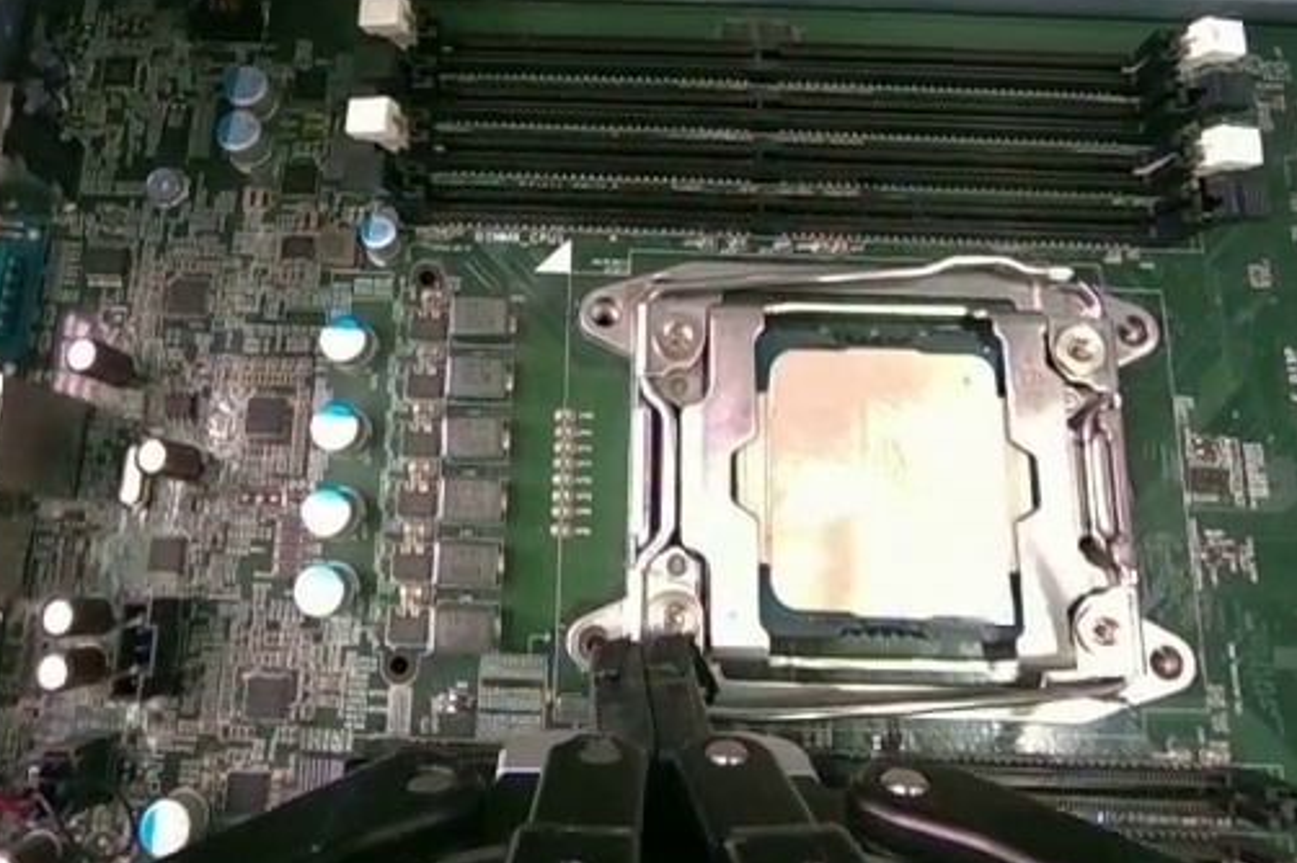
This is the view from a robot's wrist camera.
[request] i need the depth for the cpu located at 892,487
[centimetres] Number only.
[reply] 16.7
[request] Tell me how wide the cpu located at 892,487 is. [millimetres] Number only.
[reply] 44
